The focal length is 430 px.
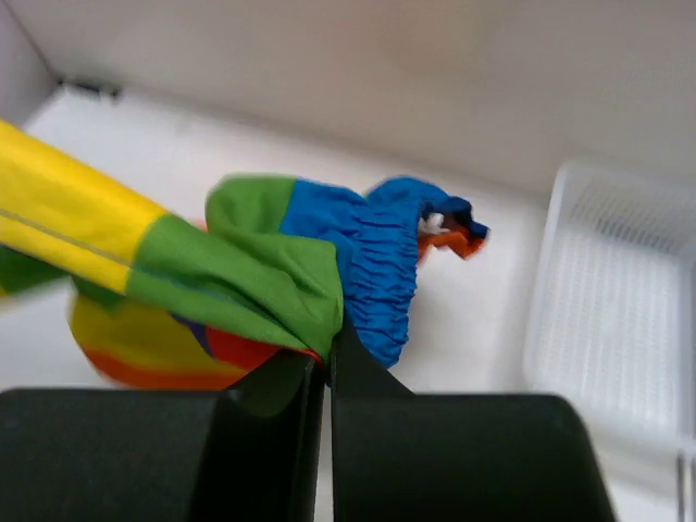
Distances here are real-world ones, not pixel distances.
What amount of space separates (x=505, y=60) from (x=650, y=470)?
0.513 metres

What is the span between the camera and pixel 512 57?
49.5 centimetres

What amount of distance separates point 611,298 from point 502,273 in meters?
0.153

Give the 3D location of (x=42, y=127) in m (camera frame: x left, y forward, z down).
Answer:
(0.545, 0.750, -0.249)

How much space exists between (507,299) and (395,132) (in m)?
0.302

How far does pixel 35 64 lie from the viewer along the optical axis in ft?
2.614

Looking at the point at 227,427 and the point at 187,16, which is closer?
the point at 227,427

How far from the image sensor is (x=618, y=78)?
0.475 m

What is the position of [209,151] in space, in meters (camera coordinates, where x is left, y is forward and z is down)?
(0.237, 0.723, -0.198)

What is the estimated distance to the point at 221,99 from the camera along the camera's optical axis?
0.728 m

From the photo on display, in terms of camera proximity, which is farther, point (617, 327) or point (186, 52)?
point (186, 52)

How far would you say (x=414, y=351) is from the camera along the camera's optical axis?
1.839 ft

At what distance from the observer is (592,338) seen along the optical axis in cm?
56.6

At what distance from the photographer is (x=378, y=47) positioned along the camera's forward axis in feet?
1.783

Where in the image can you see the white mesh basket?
(608, 283)

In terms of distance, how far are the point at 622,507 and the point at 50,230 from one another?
604 mm

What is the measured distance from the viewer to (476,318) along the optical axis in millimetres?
583
